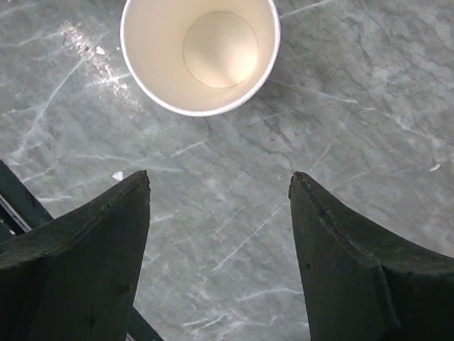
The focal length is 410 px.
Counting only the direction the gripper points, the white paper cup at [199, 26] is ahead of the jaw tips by 19.1 centimeters.
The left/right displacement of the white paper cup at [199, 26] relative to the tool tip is 2.3 centimeters left.
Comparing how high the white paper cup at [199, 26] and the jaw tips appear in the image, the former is higher.
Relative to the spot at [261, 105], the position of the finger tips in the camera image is lower.
